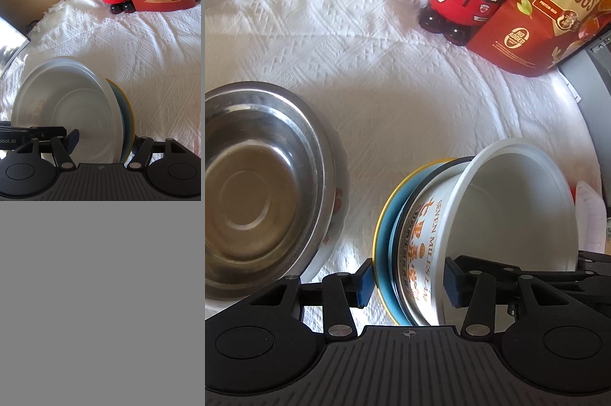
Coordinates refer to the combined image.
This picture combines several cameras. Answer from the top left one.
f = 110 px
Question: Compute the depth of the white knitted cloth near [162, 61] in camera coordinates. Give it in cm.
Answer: Around 18.0 cm.

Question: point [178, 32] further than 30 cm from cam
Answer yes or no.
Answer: No.

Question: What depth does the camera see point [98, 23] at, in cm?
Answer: I'd say 28.8 cm.

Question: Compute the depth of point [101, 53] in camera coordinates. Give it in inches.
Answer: Depth: 10.0 in.

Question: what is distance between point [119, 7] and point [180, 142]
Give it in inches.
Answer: About 14.7 in.

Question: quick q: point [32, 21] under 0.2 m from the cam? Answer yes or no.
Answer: No.

